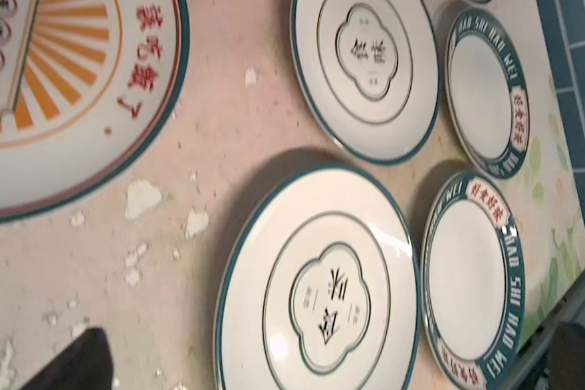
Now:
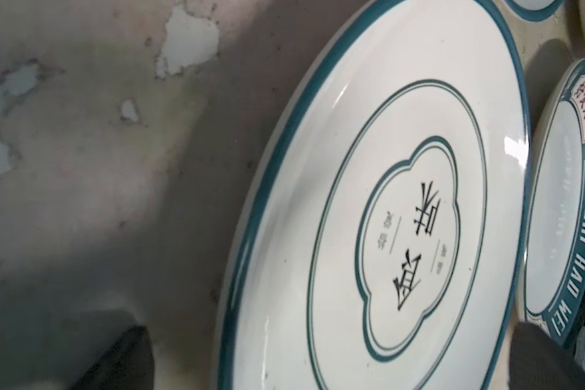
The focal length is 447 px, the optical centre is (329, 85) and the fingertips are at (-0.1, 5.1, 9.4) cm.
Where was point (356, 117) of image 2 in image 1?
[277, 241]
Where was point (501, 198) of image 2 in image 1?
[398, 274]
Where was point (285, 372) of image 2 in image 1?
[254, 378]
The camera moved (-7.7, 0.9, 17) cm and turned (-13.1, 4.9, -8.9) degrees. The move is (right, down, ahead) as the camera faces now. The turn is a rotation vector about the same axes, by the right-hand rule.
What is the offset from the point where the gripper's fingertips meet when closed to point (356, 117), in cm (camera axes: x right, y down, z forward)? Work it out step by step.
In image 1: (277, 241)
Lens distortion: small
Corrected for the turn = (277, 241) rotated by (13.1, -4.9, 8.9) degrees = (226, 123)
Shift in x = 226 - 356 = -130 px
Pixels from centre = 226 - 329 = -103 px
Depth = (focal length × move right - pixels from centre × move ahead) / shift = (447 × (-7.7) - (-103) × 17) / (-130) = (-3441.9 - (-1751)) / (-130) = -1690.9 / (-130) = 13.0 cm
Right of the camera = (x - centre x) × depth / focal length = (356 - 329) × 13.0 / 447 = 0.8 cm
Down from the camera = (y - centre y) × depth / focal length = (117 - 85) × 13.0 / 447 = 0.9 cm
From the fingertips = (right, down, depth) - fingertips = (0.8, 0.9, 13.0) - (-0.1, 5.1, 9.4) = (0.9, -4.2, 3.6) cm
Between the fingers? no
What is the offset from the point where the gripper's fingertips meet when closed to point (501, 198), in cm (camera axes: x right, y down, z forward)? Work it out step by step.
In image 1: (398, 274)
Lens distortion: small
Corrected for the turn = (398, 274) rotated by (13.1, -4.9, 8.9) degrees = (336, 167)
Shift in x = 336 - 501 = -165 px
Pixels from centre = 336 - 329 = 7 px
Depth = (focal length × move right - pixels from centre × move ahead) / shift = (447 × (-7.7) - 7 × 17) / (-165) = (-3441.9 - 119) / (-165) = -3560.9 / (-165) = 21.6 cm
Right of the camera ≈ 8.4 cm
Down from the camera ≈ 5.1 cm
From the fingertips = (right, down, depth) - fingertips = (8.4, 5.1, 21.6) - (-0.1, 5.1, 9.4) = (8.5, 0.0, 12.2) cm
Between the fingers? no
